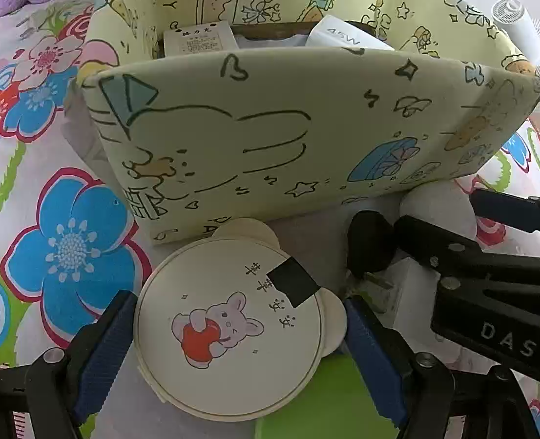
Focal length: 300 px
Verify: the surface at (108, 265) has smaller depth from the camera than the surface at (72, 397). No
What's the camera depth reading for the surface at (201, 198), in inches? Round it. ~4 inches
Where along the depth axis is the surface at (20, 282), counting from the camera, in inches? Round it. ~4 inches
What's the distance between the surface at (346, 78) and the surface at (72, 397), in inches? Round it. ~4 inches
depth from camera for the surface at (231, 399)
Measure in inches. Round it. ~4 inches
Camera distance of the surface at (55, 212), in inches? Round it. ~5 inches
